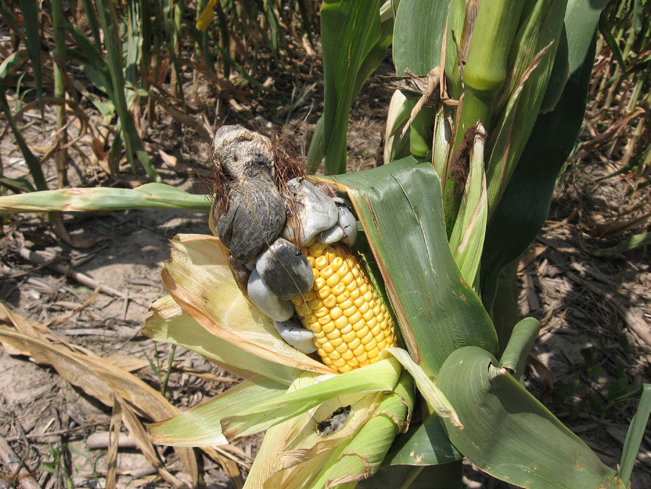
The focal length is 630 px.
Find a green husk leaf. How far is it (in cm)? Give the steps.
Pixel: (418, 262)
Edges: (380, 168), (454, 349)
Span in pixels = sqrt((454 - 380)**2 + (349 - 168)**2) = 196 px
Actual span ~ 9.5 cm
Distance from the camera = focal length * actual span / span in pixels = 630 * 9.5 / 196 = 30.5 cm
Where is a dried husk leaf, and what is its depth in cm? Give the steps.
Pixel: (224, 302)
Edges: (172, 250), (332, 373)
Span in pixels = sqrt((332 - 172)**2 + (373 - 250)**2) = 202 px
Actual span ~ 11.2 cm
Distance from the camera = focal length * actual span / span in pixels = 630 * 11.2 / 202 = 34.9 cm
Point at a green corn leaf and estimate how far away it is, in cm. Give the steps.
Pixel: (533, 182)
Edges: (484, 305), (594, 43)
Span in pixels = sqrt((594 - 484)**2 + (305 - 43)**2) = 284 px
Actual span ~ 16.2 cm
Distance from the camera = focal length * actual span / span in pixels = 630 * 16.2 / 284 = 35.9 cm
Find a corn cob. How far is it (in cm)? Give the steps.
Pixel: (343, 310)
Edges: (318, 242), (364, 365)
Span in pixels = sqrt((364 - 318)**2 + (365 - 242)**2) = 131 px
Actual span ~ 6.7 cm
Distance from the camera = focal length * actual span / span in pixels = 630 * 6.7 / 131 = 32.2 cm
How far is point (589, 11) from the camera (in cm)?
33.8
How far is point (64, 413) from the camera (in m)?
0.486
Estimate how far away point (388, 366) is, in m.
0.325
